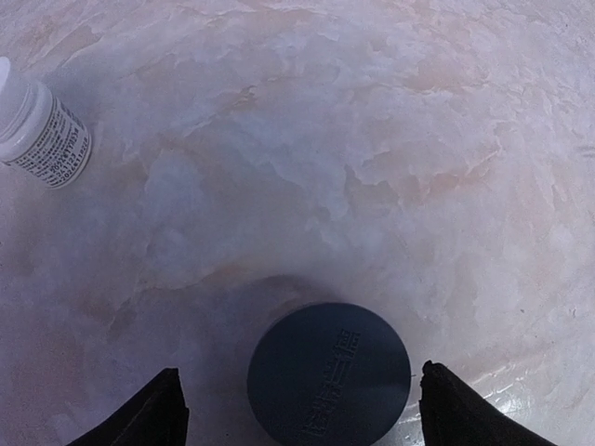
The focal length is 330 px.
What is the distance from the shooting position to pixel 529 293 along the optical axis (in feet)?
0.39

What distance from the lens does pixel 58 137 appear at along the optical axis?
10.0cm

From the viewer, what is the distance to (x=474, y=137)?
0.444 ft

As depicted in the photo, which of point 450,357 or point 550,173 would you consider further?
point 550,173

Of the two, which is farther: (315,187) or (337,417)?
(315,187)

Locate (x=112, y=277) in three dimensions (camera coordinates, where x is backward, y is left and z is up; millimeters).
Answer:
(-113, 73, -21)

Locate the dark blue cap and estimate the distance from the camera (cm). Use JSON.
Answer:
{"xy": [327, 373], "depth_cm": 9.1}

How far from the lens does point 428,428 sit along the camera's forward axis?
0.08 m

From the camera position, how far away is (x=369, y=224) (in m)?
0.12

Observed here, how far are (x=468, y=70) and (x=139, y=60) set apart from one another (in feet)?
0.56

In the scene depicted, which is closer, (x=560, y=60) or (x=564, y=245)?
(x=564, y=245)

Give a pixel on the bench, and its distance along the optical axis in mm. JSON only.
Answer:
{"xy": [372, 139], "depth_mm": 132}

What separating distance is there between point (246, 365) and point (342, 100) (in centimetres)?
11.4

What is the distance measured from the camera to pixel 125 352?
107 millimetres

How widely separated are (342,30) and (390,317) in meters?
0.14

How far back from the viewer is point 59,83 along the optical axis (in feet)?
0.45

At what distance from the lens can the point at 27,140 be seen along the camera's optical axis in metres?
0.09

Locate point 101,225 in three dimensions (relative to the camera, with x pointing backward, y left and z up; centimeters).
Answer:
(-11.8, 8.0, -0.1)

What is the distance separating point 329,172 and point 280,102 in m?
0.04
